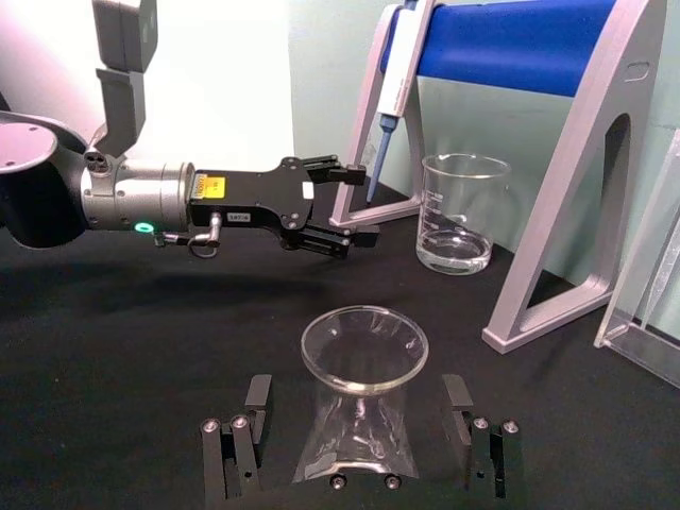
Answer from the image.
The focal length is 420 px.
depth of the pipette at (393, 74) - 0.440m
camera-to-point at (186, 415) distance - 0.299m
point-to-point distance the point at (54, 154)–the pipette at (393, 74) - 0.321m
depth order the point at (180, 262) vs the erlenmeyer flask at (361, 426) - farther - the point at (180, 262)
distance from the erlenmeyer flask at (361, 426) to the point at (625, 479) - 0.217m
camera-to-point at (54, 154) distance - 0.294m
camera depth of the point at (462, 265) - 0.468m
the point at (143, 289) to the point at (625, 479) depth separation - 0.190m
